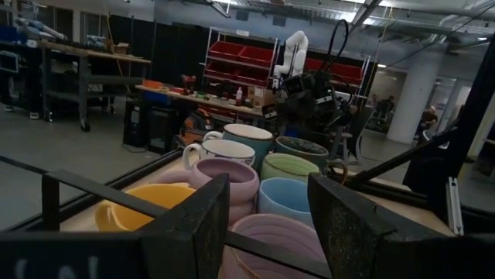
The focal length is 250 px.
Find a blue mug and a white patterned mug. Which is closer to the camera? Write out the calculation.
Blue mug: at (282, 196), depth ~ 32.4 cm
White patterned mug: at (215, 147), depth ~ 36.9 cm
Comparison: 32.4 < 36.9
Answer: blue mug
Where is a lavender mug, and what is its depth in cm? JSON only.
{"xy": [210, 167], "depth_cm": 32.6}
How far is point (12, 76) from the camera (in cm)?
309.3
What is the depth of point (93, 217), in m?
0.391
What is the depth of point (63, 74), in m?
3.166
